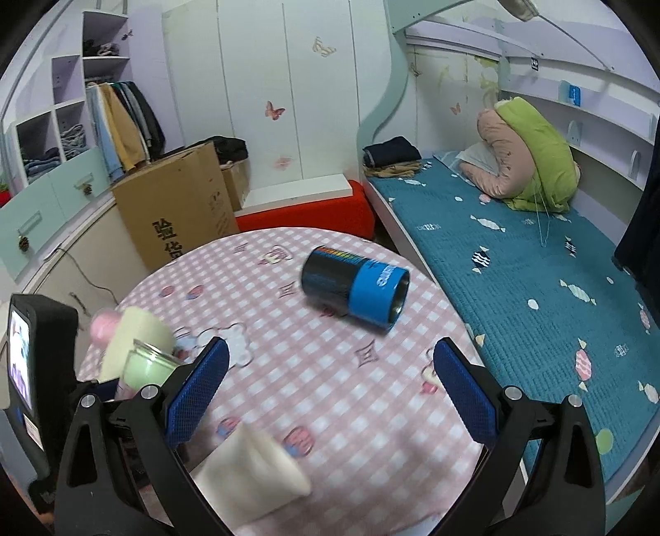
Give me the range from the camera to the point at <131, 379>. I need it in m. roughly 0.155 metres
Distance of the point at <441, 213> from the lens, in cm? roughly 101.5 centimetres
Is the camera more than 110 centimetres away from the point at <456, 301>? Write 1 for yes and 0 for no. 0
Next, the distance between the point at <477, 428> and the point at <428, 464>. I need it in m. roughly 0.138 metres
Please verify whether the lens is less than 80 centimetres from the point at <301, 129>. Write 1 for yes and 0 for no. 0
